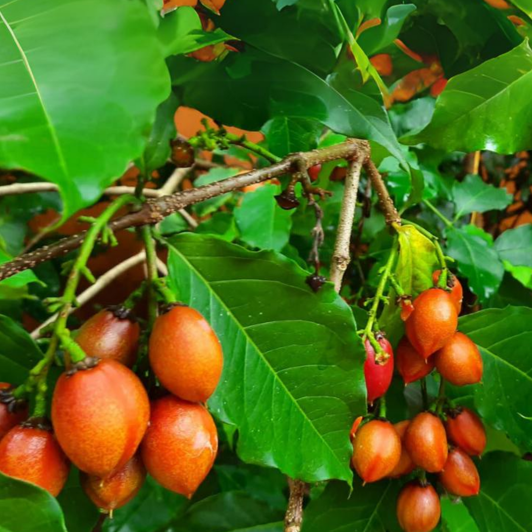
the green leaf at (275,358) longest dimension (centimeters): 9
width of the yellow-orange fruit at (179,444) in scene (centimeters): 2
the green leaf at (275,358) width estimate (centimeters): 5
